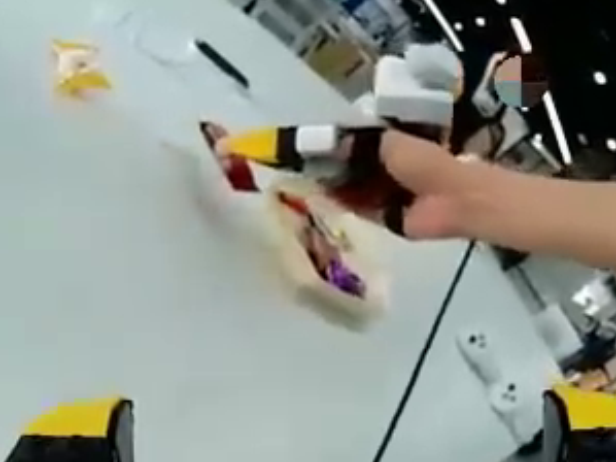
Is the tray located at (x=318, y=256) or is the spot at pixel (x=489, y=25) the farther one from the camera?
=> The spot at pixel (x=489, y=25) is further away.
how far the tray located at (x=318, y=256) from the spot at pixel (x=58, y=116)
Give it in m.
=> It comes to 0.305 meters.
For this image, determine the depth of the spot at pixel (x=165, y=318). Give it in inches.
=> The depth is 11.6 inches.
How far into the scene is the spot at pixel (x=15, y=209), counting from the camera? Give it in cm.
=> Somewhere near 23.8 centimeters.
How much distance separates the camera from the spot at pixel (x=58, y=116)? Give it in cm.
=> Close to 31.7 centimeters.
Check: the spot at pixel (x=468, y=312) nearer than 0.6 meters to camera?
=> No.
